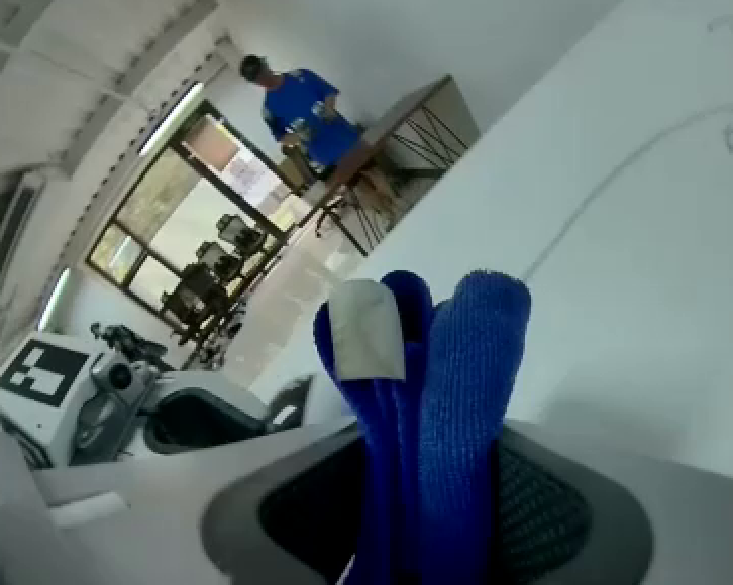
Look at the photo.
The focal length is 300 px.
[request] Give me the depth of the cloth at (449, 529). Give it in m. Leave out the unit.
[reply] 0.077
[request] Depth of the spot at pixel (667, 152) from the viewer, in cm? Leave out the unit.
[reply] 14.9
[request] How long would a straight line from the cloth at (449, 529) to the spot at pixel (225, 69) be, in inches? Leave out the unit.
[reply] 197.7
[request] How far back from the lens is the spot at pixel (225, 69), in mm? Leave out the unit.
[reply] 3509
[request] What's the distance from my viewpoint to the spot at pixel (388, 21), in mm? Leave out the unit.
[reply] 1078
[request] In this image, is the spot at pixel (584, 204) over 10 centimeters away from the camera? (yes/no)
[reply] Yes.
